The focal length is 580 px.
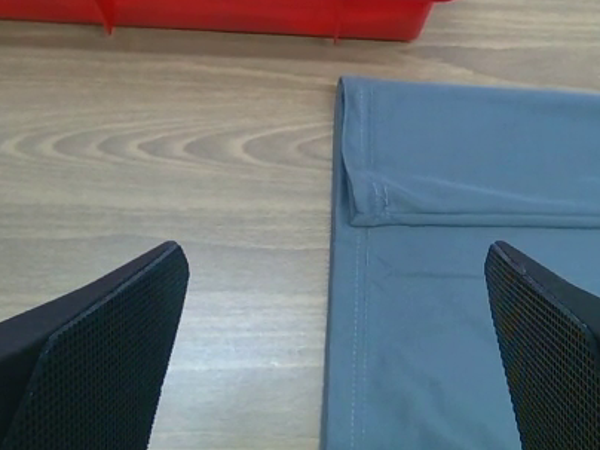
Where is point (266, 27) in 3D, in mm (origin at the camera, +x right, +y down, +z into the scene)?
(-22, -130, 379)

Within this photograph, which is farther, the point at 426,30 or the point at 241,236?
the point at 426,30

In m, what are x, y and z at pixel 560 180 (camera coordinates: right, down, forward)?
(0.168, -0.029, 0.359)

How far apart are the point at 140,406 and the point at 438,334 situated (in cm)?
23.4

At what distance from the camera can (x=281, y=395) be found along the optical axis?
321 mm

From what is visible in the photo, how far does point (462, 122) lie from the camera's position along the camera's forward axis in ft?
1.215

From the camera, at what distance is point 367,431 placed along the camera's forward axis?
1.035 ft

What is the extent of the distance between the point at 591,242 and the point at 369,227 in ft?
0.462

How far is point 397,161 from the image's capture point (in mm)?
361

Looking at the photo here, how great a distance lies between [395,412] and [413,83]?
0.674 feet

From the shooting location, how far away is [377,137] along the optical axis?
1.202 ft

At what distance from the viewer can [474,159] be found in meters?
0.362

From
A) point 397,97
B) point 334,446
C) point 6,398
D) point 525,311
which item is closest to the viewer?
point 6,398

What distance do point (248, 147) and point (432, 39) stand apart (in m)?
0.152

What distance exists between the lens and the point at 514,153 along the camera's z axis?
365 mm

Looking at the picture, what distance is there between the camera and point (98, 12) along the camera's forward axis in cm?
35.6

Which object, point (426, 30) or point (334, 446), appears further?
point (426, 30)

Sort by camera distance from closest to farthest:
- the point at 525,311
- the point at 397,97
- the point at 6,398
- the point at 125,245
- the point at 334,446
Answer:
the point at 6,398 → the point at 525,311 → the point at 334,446 → the point at 125,245 → the point at 397,97

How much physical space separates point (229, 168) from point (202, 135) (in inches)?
1.10

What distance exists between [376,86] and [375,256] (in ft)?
0.375

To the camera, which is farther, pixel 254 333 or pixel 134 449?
pixel 254 333

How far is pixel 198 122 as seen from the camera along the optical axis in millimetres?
369

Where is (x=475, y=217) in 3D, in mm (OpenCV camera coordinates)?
(109, -5, 351)
